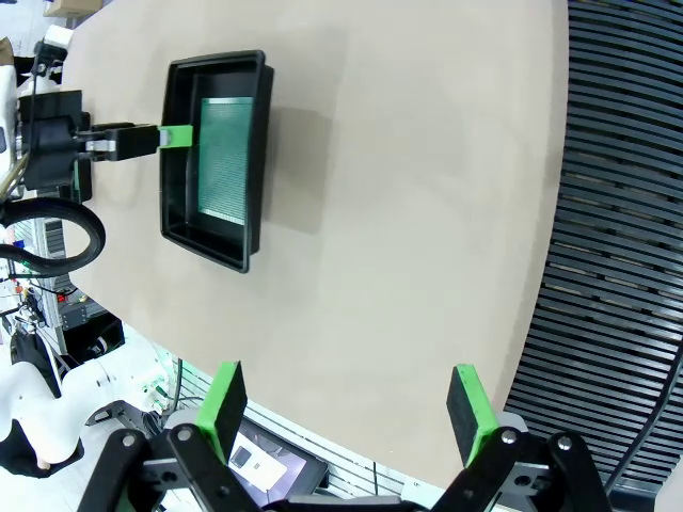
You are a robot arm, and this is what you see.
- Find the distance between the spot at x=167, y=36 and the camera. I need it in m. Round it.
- 0.41 m
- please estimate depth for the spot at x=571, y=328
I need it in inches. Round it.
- 9 in
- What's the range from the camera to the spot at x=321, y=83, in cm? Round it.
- 32 cm
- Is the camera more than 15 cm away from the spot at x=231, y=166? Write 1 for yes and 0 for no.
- 1
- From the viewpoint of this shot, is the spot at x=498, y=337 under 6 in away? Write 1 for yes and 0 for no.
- 0
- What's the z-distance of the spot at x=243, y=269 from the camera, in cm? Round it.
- 34 cm
